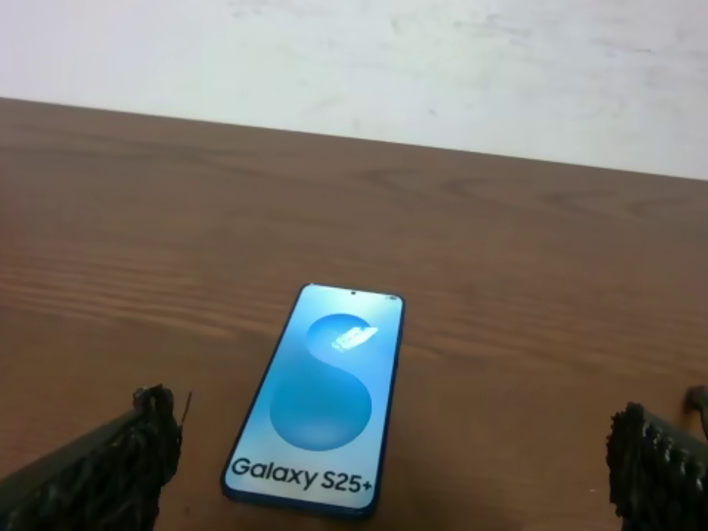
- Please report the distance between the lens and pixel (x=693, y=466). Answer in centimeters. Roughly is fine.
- 7 centimeters
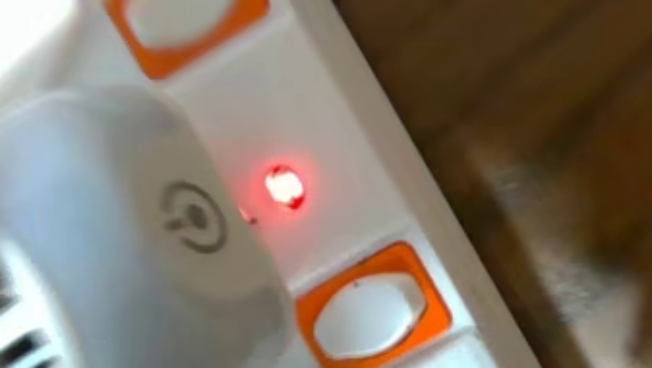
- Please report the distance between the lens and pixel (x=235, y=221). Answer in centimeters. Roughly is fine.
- 8 centimeters
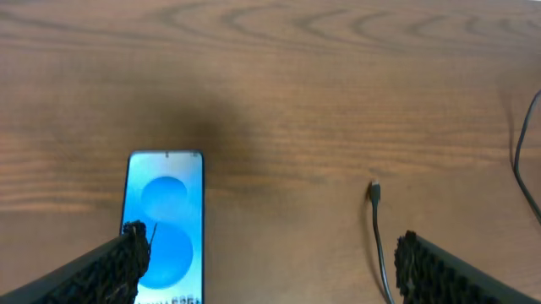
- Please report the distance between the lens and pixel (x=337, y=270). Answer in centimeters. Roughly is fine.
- 28 centimeters
